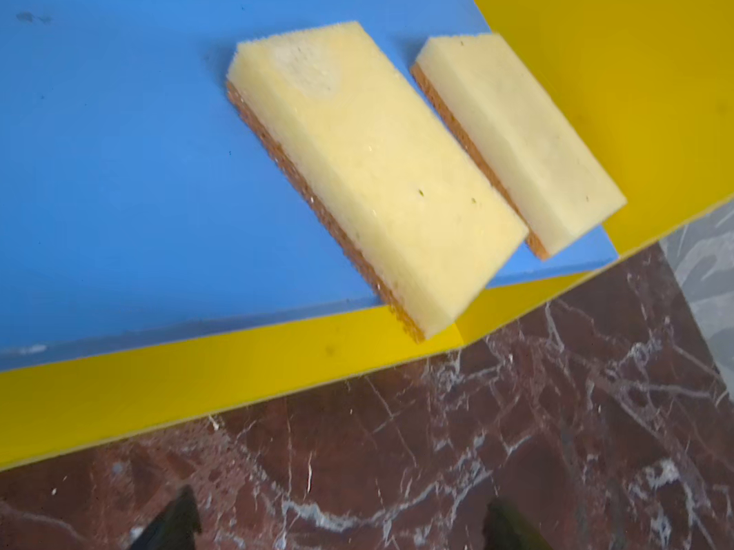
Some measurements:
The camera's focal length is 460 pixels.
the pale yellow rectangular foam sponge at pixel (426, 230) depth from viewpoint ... 6.4 inches
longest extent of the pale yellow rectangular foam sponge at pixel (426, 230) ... 4.5 inches
